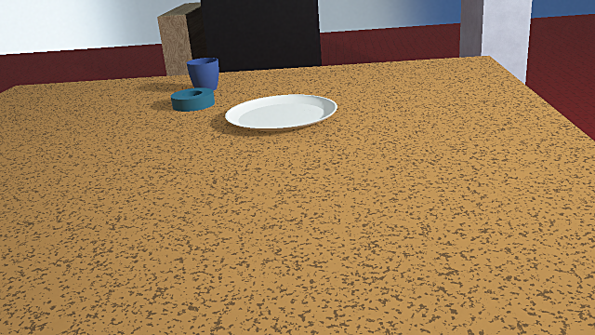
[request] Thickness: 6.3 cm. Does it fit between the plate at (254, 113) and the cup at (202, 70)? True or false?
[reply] true
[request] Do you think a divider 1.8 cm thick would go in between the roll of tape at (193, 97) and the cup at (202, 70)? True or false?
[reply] true
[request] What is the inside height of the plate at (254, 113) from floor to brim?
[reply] about 0.9 cm
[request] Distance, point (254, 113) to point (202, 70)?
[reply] about 17.6 cm
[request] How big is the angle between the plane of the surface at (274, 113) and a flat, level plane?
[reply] about 0 degrees
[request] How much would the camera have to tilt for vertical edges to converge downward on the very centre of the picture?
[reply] about 67 degrees
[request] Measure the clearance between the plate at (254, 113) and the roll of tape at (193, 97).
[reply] about 6.4 cm
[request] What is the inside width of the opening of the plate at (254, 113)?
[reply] about 15.2 cm
